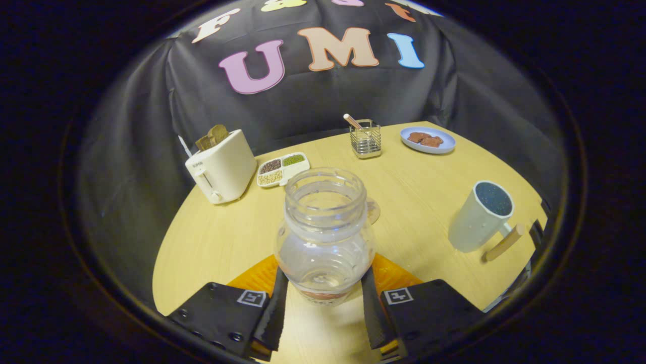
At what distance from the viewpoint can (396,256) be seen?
197 millimetres

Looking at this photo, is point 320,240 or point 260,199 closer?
point 320,240

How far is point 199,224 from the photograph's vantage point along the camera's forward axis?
11.93 inches

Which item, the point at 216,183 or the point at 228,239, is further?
the point at 216,183

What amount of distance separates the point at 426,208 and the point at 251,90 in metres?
0.728

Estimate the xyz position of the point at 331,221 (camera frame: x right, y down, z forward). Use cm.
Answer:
(0.2, 1.7, 7.5)

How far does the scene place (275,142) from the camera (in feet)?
2.232

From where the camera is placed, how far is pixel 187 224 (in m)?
0.307

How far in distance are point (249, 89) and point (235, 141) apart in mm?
348

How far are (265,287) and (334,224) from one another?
0.066 meters

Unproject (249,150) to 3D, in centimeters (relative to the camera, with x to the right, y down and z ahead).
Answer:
(-23.5, -13.1, 44.8)

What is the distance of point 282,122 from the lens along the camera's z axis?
624mm

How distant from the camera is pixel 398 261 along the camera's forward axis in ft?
0.625

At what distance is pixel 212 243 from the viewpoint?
254 mm

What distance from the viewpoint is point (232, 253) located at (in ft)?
0.775

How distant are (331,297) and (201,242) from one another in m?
0.313

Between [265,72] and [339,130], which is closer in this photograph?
[265,72]

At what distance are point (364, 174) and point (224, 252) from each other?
339 millimetres

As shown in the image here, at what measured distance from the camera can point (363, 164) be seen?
390 millimetres

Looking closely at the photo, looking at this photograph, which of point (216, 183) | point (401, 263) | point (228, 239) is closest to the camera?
point (401, 263)

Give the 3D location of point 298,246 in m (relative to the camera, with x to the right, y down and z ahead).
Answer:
(-0.016, 0.037, 0.086)

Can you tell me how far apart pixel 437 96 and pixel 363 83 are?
18.04 inches

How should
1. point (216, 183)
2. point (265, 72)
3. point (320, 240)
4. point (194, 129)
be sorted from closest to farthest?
point (320, 240) < point (216, 183) < point (265, 72) < point (194, 129)
